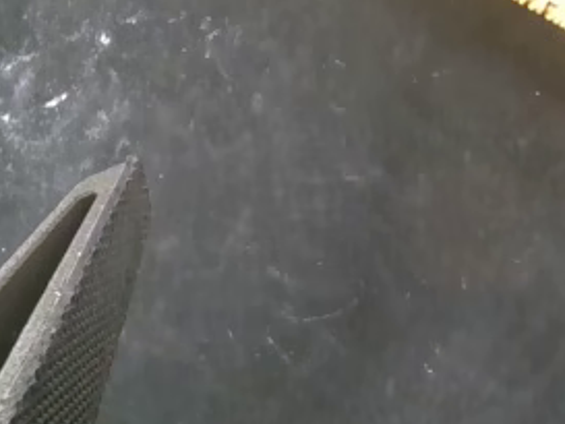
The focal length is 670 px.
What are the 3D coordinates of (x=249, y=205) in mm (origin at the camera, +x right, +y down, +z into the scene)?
(-13, -3, 287)

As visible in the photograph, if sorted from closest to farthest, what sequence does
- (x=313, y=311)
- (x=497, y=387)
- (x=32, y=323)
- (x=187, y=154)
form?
(x=32, y=323), (x=497, y=387), (x=313, y=311), (x=187, y=154)

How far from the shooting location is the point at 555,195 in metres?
0.25

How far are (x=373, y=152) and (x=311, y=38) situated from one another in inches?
2.24

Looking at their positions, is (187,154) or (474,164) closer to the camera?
(474,164)

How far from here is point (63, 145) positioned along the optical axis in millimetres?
314

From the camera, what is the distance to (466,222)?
10.28 inches

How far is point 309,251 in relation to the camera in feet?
0.91

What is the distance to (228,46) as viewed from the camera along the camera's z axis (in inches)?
11.72

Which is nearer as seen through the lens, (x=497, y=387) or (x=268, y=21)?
(x=497, y=387)

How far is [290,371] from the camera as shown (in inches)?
10.80

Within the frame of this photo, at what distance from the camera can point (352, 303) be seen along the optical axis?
0.887ft

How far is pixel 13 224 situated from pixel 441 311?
0.20 meters

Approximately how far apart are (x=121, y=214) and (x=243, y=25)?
192 mm

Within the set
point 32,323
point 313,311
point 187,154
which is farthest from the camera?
point 187,154

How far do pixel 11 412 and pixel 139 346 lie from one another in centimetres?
21.4

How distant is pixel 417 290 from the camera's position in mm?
264

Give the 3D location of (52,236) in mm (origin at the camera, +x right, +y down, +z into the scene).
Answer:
(-37, 4, 114)

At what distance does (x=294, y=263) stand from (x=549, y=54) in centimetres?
13.3

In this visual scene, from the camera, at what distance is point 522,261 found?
0.832ft

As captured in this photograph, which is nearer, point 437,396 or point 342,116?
point 437,396

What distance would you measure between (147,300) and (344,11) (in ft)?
0.49

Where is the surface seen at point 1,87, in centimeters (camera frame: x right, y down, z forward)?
(-13.1, -5.8, 32.6)
